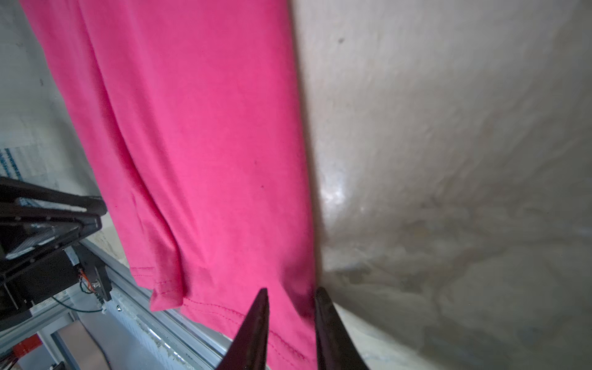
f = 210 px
- the surface at x=217, y=278 camera range: 134 mm.
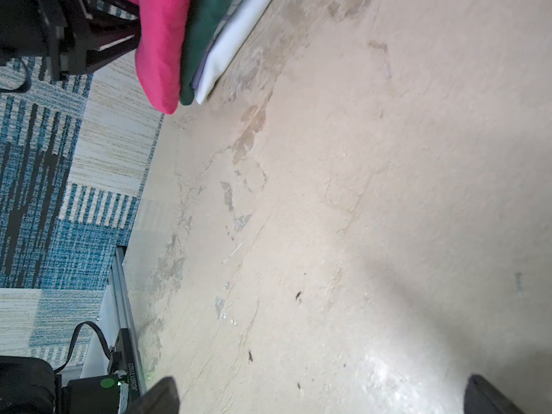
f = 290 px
- the surface at x=439, y=346 camera range: 107 mm.
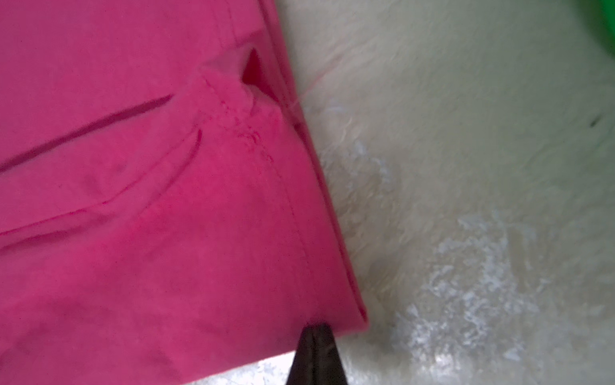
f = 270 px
- the surface at x=414, y=54 camera range: 101 mm.
